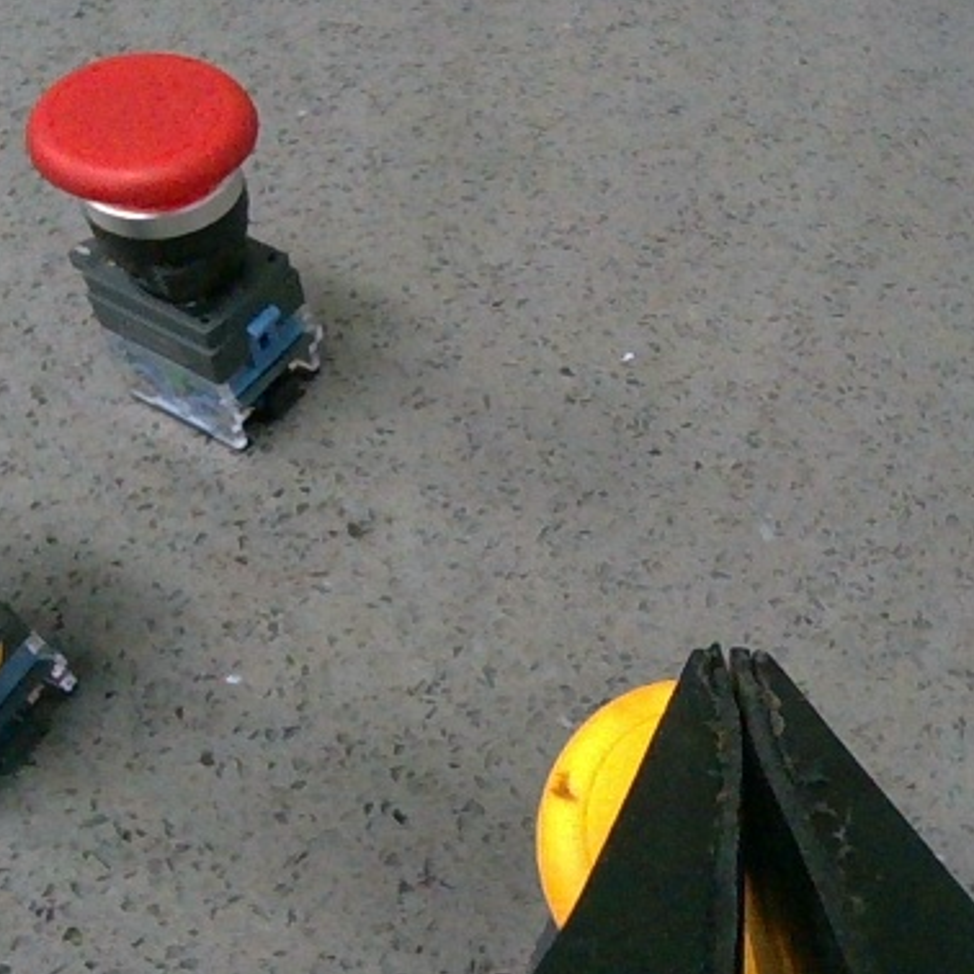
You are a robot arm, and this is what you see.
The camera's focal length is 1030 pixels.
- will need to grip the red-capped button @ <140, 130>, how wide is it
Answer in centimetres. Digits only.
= 3.8
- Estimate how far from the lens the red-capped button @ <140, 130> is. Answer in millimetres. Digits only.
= 177
